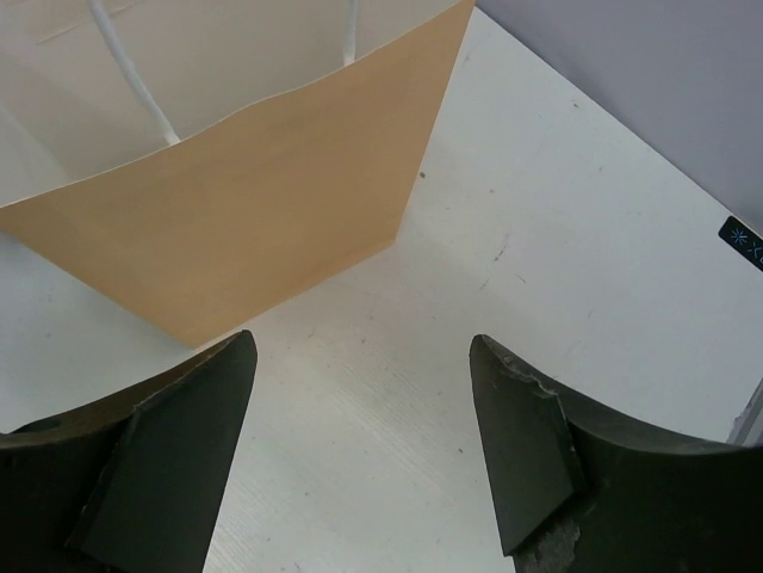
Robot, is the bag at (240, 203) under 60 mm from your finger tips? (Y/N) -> N.
